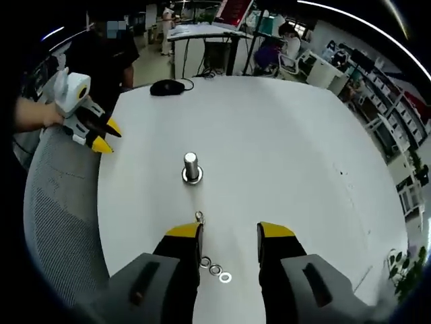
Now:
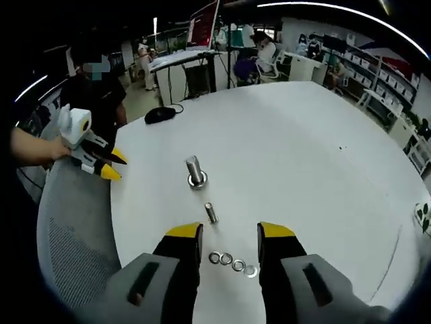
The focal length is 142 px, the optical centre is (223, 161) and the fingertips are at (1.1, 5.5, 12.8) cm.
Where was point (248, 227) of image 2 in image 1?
[235, 232]
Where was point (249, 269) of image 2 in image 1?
[223, 275]
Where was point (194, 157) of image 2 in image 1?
[194, 154]
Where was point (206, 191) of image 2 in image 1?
[199, 189]
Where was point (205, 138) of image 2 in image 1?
[209, 126]
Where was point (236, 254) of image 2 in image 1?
[215, 259]
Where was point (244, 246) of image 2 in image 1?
[225, 251]
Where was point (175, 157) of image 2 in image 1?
[174, 140]
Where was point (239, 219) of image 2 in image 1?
[227, 222]
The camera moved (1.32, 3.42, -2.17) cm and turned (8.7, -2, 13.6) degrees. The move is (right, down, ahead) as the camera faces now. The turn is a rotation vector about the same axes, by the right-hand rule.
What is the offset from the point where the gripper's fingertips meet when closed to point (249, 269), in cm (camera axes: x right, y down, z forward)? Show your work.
Match in image 1: (223, 275)
Lens distortion: too large to triangulate
Estimated depth ≈ 15.9 cm
Right of the camera ≈ 3.7 cm
Down from the camera ≈ 15.5 cm
From the fingertips = (right, down, depth) - fingertips = (3.7, 15.5, 15.9) - (1.1, 5.5, 12.8) = (2.6, 10.0, 3.1) cm
Would the fingertips close on that exact spot? no
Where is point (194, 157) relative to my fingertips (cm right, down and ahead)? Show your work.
Match in image 1: (194, 154)
Lens distortion: small
Without the rotation = (194, 154) rotated by (-8.7, 2, -13.6) degrees = (201, 182)
Parallax in y = 182 - 157 = 25 px
Pixels from centre = 182 - 161 = 21 px
Depth = (focal length · move down - pixels from centre · move ahead) / parallax = (142 · 3.42 - 21 · (-2.17)) / 25 = (485.64 - (-45.57)) / 25 = 531.21 / 25 = 21.2 cm
Right of the camera = (x - centre x) · depth / focal length = (194 - 223) · 21.2 / 142 = -4.3 cm
Down from the camera = (y - centre y) · depth / focal length = (157 - 161) · 21.2 / 142 = -0.6 cm
From the fingertips = (right, down, depth) - fingertips = (-4.3, -0.6, 21.2) - (1.1, 5.5, 12.8) = (-5.4, -6.1, 8.4) cm
Would the fingertips close on that exact spot? no
